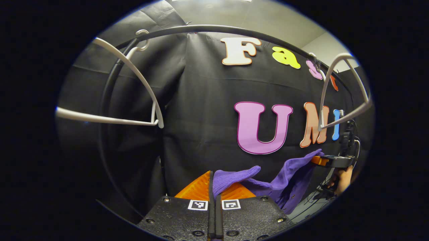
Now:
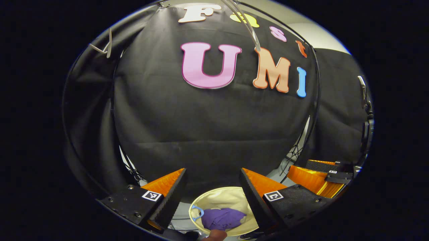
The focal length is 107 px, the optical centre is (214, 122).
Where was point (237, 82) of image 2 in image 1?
[285, 144]
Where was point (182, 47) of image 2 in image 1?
[236, 107]
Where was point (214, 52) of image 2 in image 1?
[268, 114]
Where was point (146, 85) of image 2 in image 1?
[203, 151]
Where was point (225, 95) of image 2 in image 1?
[274, 156]
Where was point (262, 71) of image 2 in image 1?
[308, 131]
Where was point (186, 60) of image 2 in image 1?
[242, 125]
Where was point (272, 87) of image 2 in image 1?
[314, 142]
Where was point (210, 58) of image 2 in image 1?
[263, 121]
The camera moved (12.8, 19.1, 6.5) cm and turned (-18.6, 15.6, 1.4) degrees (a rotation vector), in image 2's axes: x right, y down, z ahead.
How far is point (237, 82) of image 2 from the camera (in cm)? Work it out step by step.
Match in image 1: (285, 144)
Lens distortion: too large to triangulate
Depth ≈ 50.0 cm
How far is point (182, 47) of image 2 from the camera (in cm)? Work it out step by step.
Match in image 1: (236, 107)
Lens distortion: too large to triangulate
Depth ≈ 38.1 cm
